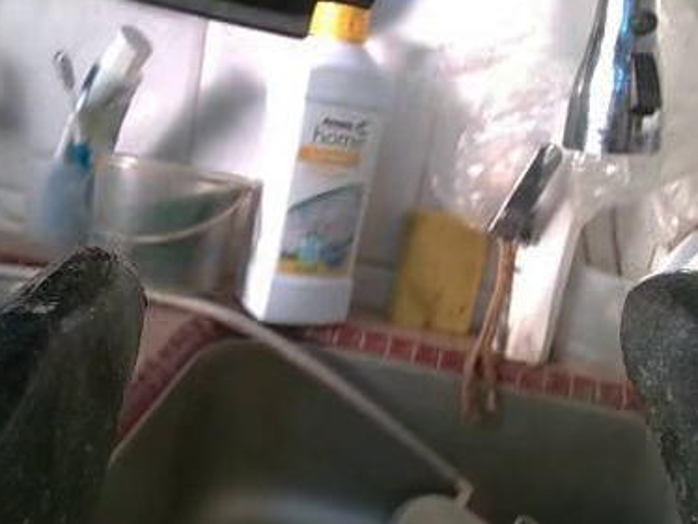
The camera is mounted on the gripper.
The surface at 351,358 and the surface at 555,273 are 16.0 cm apart.
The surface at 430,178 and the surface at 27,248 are 32.4 cm apart.
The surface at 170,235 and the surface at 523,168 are 24.3 cm apart.
